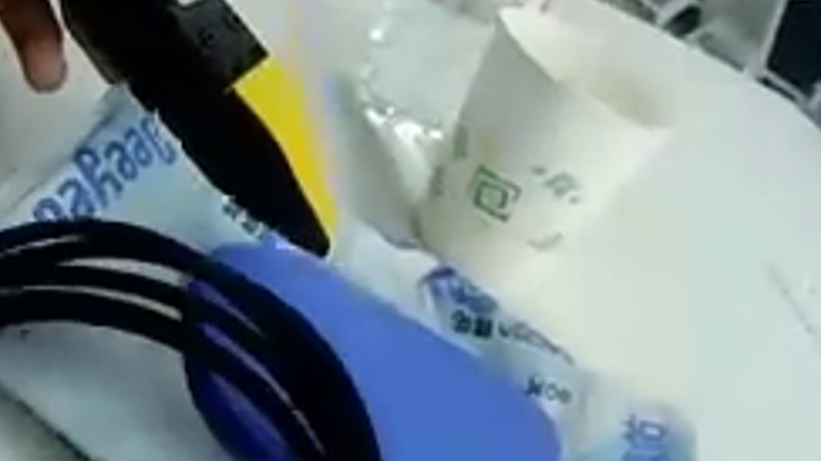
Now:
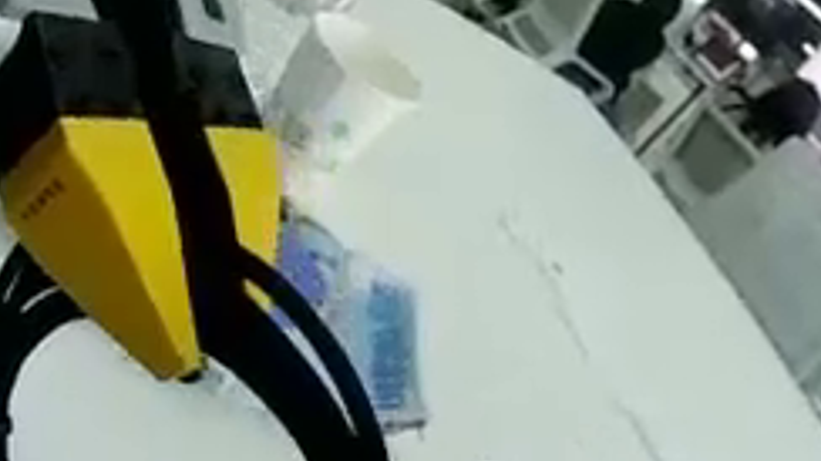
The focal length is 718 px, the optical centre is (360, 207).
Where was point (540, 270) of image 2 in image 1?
[813, 340]
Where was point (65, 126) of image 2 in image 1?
moved
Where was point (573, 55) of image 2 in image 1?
[764, 70]
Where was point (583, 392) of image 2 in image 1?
out of view
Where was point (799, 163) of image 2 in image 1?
out of view
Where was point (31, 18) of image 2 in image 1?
moved
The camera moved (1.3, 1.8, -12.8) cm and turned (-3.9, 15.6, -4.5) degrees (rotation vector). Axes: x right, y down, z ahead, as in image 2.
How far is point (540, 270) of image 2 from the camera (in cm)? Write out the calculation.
In image 1: (813, 340)
Lens distortion: too large to triangulate
Depth by eye ≈ 53.8 cm
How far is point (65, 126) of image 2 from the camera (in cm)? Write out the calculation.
In image 1: it moved, so can't triangulate
Depth by eye ≈ 10.7 cm
